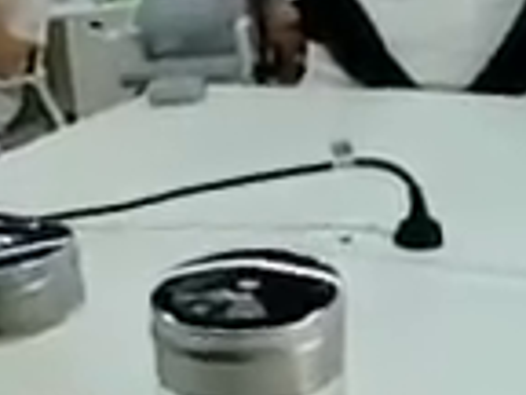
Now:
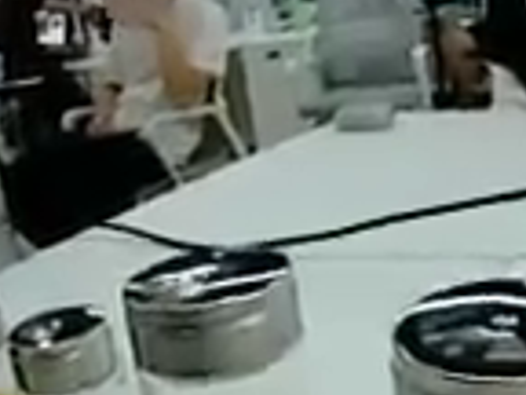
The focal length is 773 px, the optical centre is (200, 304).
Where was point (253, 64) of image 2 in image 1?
[75, 33]
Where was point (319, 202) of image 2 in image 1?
[121, 174]
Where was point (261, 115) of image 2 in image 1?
[81, 84]
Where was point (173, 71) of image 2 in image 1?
out of view
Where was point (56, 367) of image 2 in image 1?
out of view
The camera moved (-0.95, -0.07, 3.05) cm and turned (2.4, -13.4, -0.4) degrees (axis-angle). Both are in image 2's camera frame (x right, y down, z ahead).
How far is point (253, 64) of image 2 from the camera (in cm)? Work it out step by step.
Match in image 1: (75, 33)
Lens distortion: too large to triangulate
Depth ≈ 338.2 cm
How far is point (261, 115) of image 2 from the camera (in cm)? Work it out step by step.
Match in image 1: (81, 84)
Lens distortion: too large to triangulate
Depth ≈ 342.8 cm
